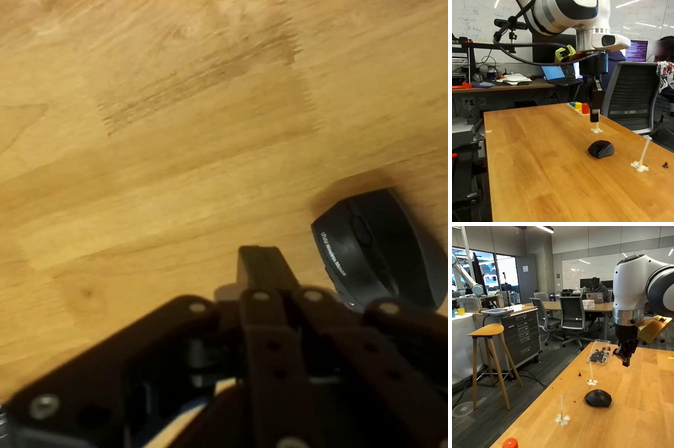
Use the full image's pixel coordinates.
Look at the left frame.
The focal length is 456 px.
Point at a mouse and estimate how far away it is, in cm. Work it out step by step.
Location: (380, 249)
Opposite edges: (335, 284), (431, 233)
Size in pixels = √((431 - 335)² + (284 - 233)²) = 109 px
Real size ≈ 6.7 cm
Depth = focal length × real size / size in pixels = 456 × 6.7 / 109 = 28.0 cm
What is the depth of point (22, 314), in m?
0.40
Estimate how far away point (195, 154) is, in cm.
31.4
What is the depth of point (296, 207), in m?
0.32
